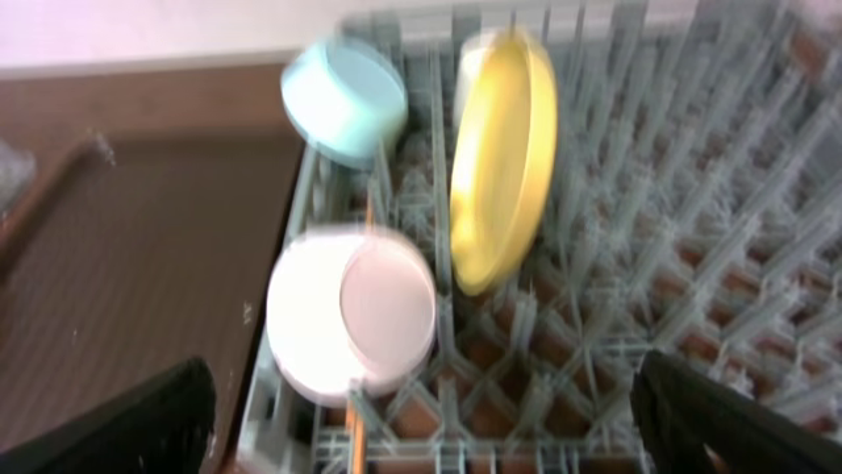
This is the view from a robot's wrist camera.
How far is it, along the gripper's heading, from the fingertips to the brown tray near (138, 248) in centimeters?
Approximately 31.7 centimetres
Relative to the hand, does the brown tray fall on the left or right?
Left
